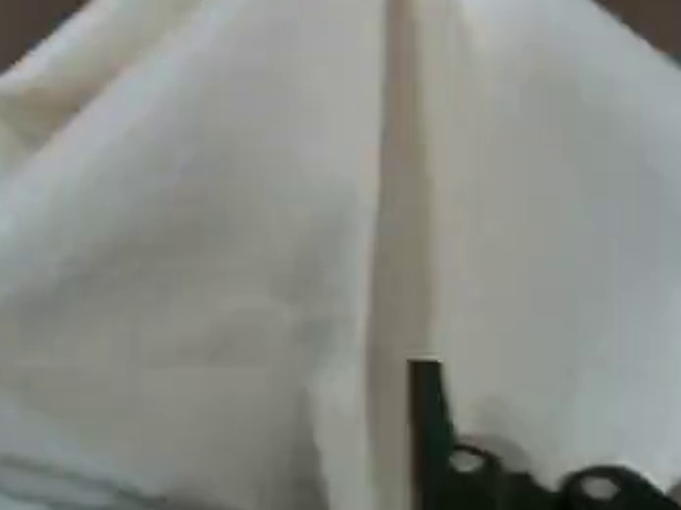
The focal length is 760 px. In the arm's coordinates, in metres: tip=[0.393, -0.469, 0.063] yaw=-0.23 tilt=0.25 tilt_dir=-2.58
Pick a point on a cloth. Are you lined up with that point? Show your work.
Cloth: pixel (335, 143)
Where the gripper would land: (323, 399)
Error right in the image ≈ -0.004 m
Error up in the image ≈ 0.046 m
Image right, in the arm's axes = (cos(yaw), sin(yaw)) = (cos(-0.23), sin(-0.23)) = (0.974, -0.228)
Image up, in the arm's axes = (-sin(yaw), cos(yaw)) = (0.228, 0.974)
Move = error right * image right + error up * image up = -0.004 * (0.974, -0.228) + 0.046 * (0.228, 0.974) = (0.007, 0.046) m
Target = tip + move = (0.393, -0.469) + (0.007, 0.046) = (0.400, -0.423) m
Distance to move = sqrt(0.007^2 + 0.046^2) = 0.047 m
Lined up (within 0.02 m)? 0.047 >= 0.02, so no
